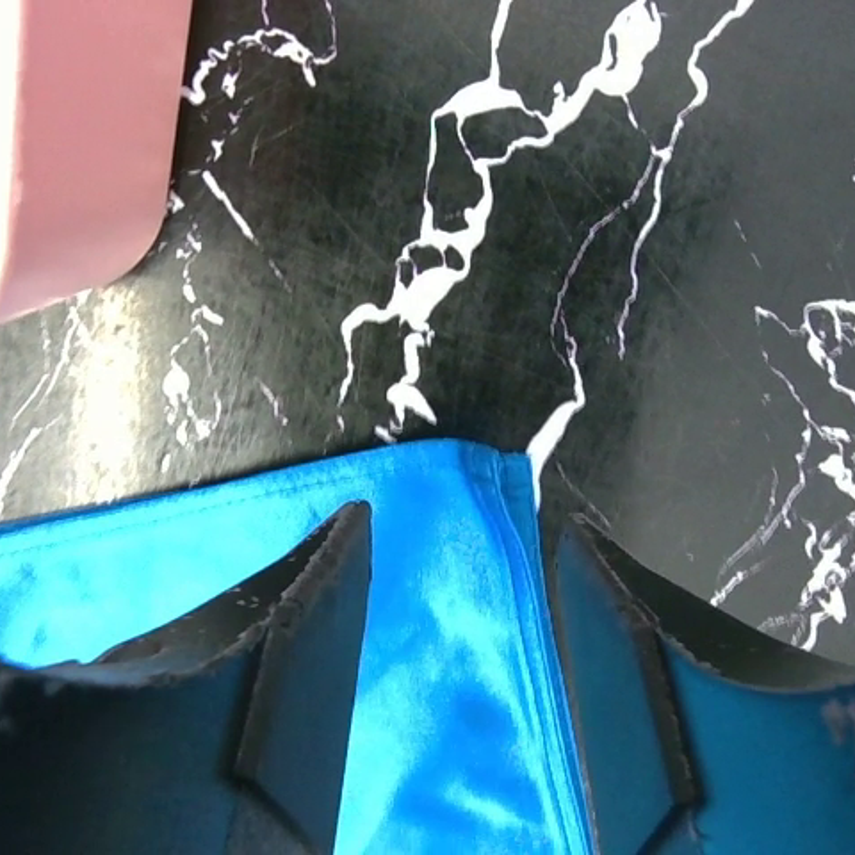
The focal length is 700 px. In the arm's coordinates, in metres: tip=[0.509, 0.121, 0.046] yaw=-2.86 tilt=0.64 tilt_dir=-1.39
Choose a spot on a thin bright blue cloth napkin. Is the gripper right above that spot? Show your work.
Thin bright blue cloth napkin: at (464, 765)
Where the gripper would land: (449, 482)
Offset right in the image ≈ 0.003 m
Offset up in the image ≈ -0.088 m
Image right, in the arm's axes = (cos(yaw), sin(yaw)) = (cos(-2.86), sin(-2.86)) = (-0.961, -0.278)
Image up, in the arm's axes = (-sin(yaw), cos(yaw)) = (0.278, -0.961)
Move = offset right × image right + offset up × image up = 0.003 × (-0.961, -0.278) + (-0.088) × (0.278, -0.961) = (-0.027, 0.084) m
Target = tip + move = (0.509, 0.121) + (-0.027, 0.084) = (0.482, 0.205) m
Length of the move = √((-0.027)² + 0.084²) = 0.088 m
Lined up (within 0.02 m)? 0.088 ≥ 0.02, so no
